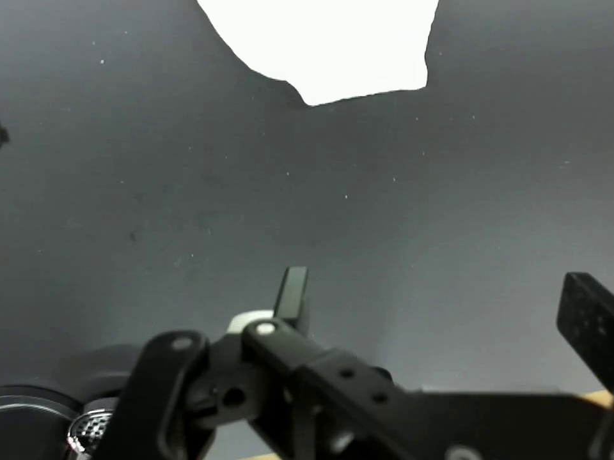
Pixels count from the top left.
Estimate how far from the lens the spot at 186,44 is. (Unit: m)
0.35 m.

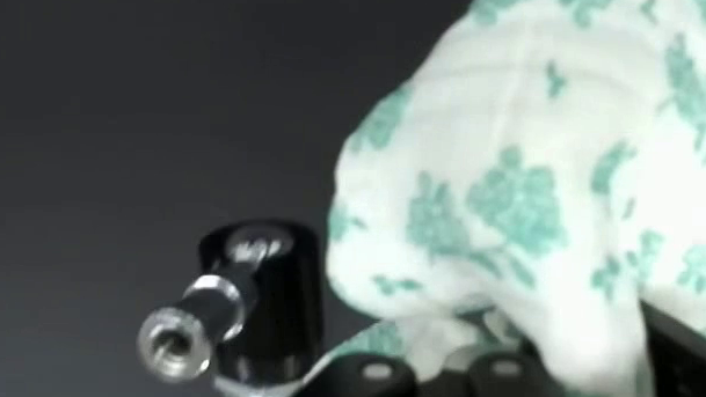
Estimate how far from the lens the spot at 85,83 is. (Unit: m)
0.41 m.

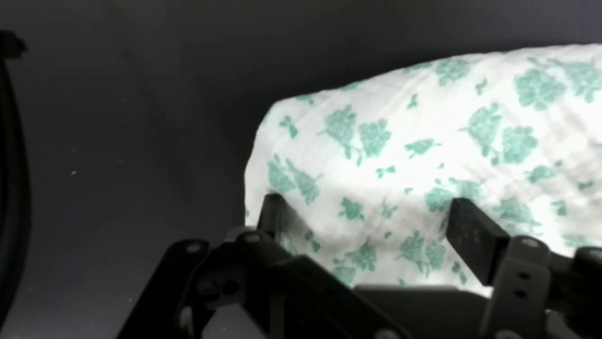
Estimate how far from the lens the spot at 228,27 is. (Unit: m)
0.15 m.

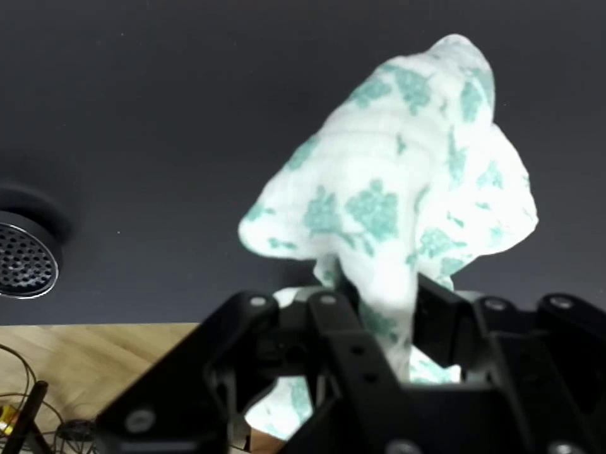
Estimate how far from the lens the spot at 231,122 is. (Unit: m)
0.37 m.

